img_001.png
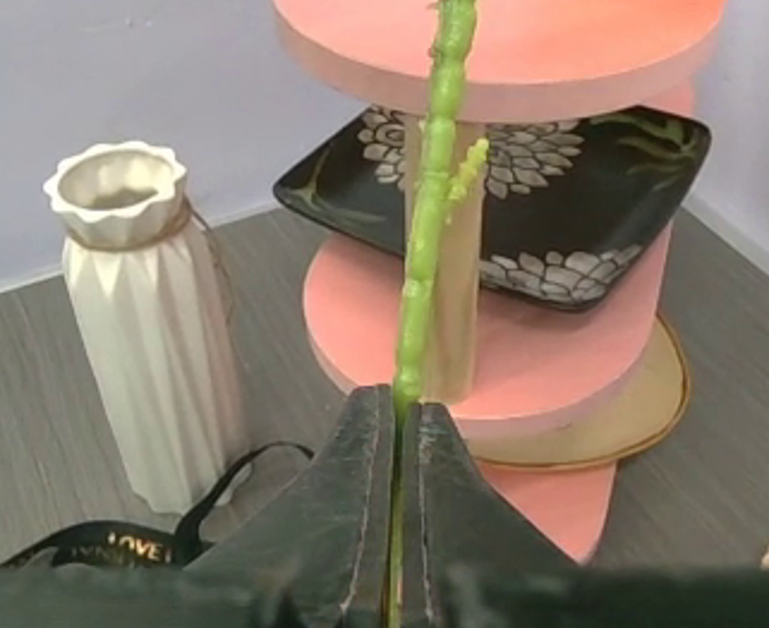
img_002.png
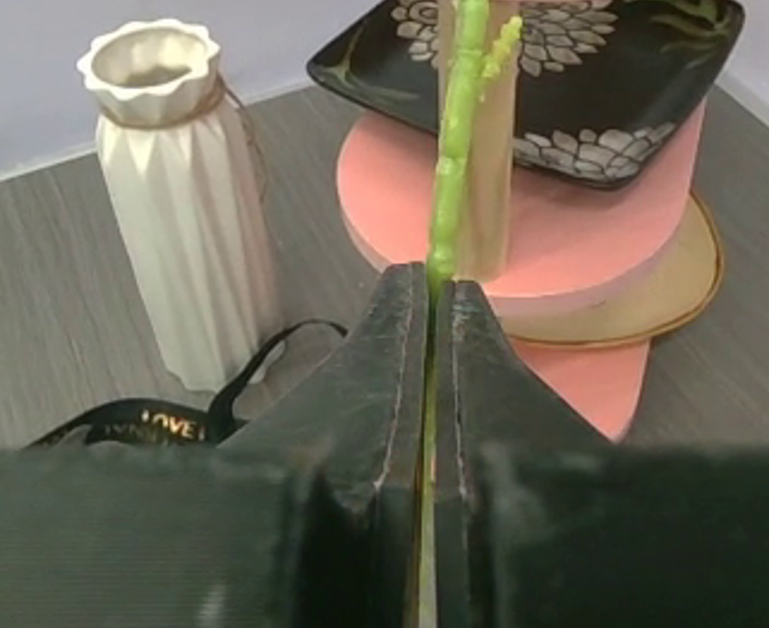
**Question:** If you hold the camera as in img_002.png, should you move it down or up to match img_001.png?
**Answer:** up

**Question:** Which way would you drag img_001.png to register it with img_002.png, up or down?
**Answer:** up

